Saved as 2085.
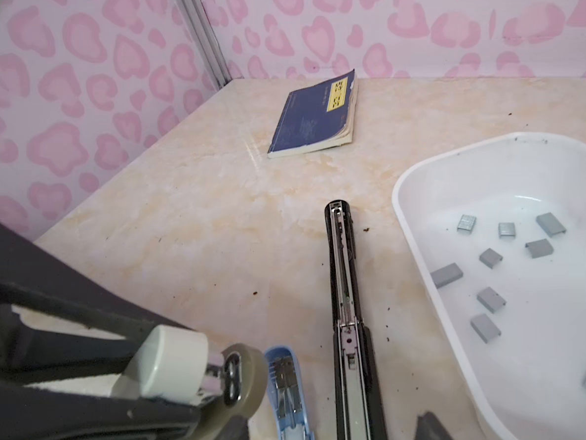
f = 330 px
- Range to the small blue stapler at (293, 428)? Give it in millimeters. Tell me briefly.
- 226 millimeters.
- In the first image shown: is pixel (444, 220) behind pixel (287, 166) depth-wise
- No.
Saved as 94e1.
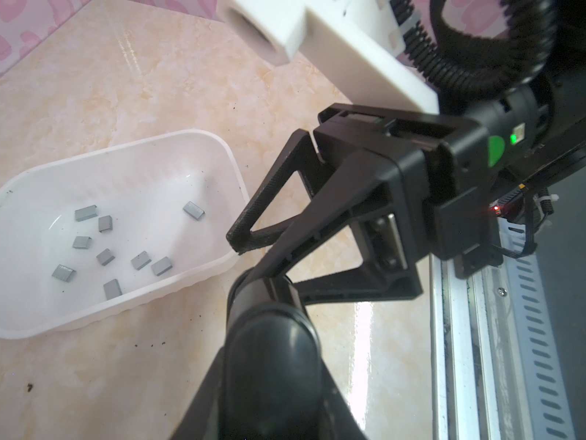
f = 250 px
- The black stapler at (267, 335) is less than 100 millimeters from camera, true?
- Yes.
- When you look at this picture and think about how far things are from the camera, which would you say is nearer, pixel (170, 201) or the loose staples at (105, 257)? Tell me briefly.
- Should be the loose staples at (105, 257).
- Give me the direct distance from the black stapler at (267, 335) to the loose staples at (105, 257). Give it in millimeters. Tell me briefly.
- The distance is about 286 millimeters.
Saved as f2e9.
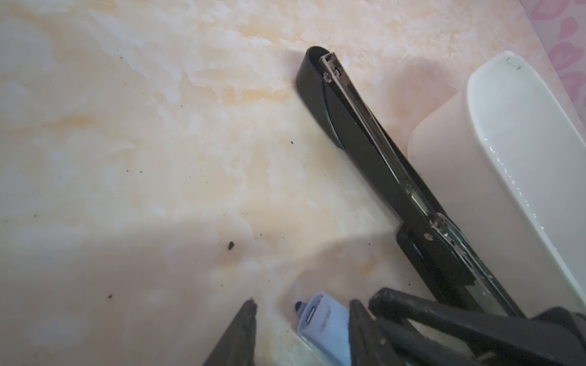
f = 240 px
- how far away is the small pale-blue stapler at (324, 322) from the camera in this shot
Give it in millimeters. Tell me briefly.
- Roughly 125 millimeters.
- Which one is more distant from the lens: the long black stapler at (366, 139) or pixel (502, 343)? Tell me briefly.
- The long black stapler at (366, 139), it's more distant.
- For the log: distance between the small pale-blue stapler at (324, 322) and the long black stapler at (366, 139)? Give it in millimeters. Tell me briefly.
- 105 millimeters or so.
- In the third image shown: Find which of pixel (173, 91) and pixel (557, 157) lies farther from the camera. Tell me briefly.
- That's pixel (557, 157).
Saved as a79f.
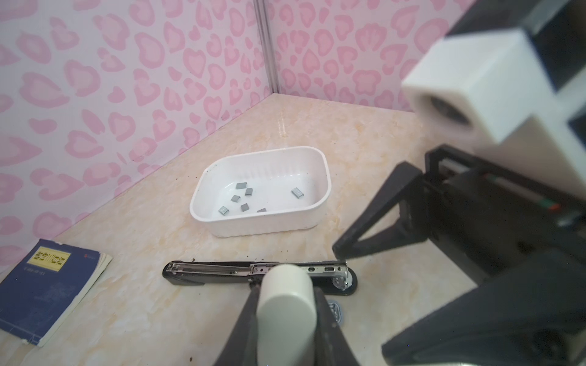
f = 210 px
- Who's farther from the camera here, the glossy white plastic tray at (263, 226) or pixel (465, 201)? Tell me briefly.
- The glossy white plastic tray at (263, 226) is further.
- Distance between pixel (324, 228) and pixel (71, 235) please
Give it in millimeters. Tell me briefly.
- approx 544 millimeters
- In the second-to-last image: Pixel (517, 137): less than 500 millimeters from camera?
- Yes.
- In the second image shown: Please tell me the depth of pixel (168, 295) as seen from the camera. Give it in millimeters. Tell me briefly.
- I'd estimate 259 millimeters.
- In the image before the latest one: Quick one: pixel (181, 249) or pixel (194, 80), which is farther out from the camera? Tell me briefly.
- Probably pixel (194, 80).
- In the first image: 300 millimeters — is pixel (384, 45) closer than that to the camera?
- No.
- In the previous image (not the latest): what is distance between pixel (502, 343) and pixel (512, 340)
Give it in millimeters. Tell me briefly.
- Looks like 4 millimeters.
